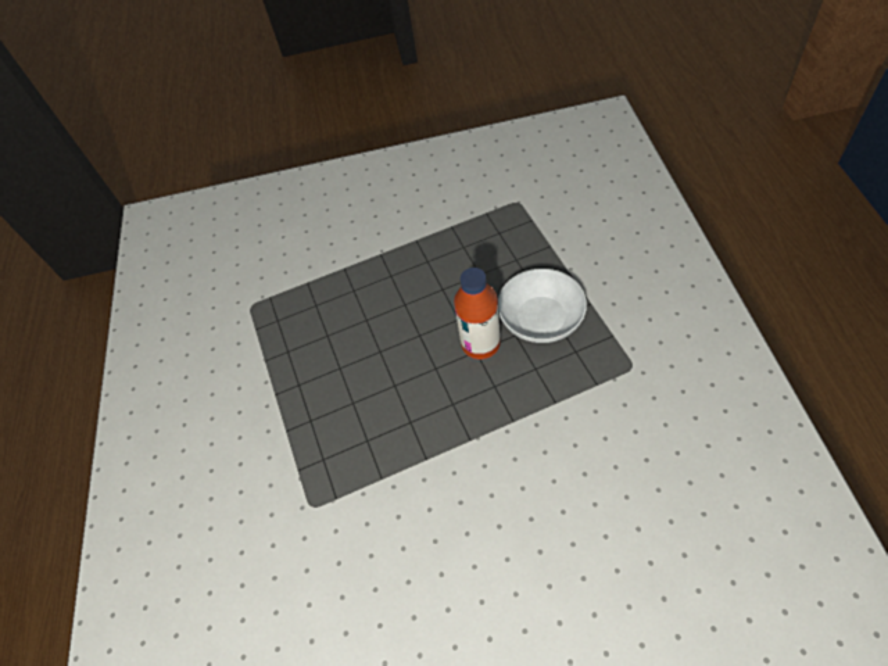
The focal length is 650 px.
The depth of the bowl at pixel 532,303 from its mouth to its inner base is 3 cm.
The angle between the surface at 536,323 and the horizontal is 0°.
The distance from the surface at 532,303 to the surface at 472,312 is 15 cm.
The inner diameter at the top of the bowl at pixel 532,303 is 11 cm.
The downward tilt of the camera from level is 56°.
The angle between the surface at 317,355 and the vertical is 90°.
